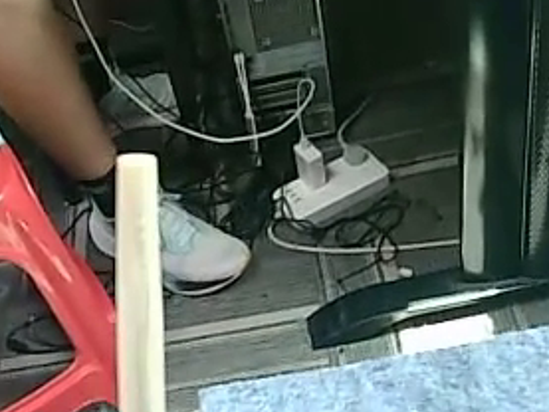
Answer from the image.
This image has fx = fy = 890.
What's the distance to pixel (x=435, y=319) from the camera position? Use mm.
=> About 1095 mm from the camera.
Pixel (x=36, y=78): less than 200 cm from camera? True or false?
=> true
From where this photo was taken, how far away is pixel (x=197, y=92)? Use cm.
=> It's about 123.9 cm away.
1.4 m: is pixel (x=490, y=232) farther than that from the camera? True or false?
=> false
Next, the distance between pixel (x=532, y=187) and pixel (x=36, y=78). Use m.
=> About 0.580 m.
